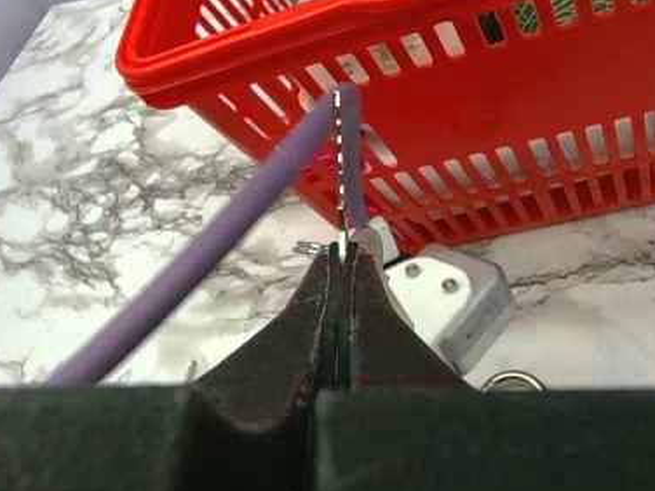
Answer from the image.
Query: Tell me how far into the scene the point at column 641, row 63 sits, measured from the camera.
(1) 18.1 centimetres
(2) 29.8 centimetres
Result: (2)
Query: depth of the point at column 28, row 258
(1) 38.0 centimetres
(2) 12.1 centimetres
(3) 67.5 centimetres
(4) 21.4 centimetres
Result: (3)
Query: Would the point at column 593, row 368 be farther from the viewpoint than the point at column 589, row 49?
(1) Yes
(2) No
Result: (1)
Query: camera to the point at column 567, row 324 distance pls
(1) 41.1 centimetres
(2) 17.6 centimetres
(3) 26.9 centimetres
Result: (1)
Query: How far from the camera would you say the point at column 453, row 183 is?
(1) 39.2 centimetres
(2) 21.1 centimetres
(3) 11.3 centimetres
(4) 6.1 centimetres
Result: (1)
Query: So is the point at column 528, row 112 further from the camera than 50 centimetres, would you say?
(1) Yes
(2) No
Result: (2)
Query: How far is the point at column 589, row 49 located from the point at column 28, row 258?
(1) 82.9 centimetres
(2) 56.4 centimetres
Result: (2)
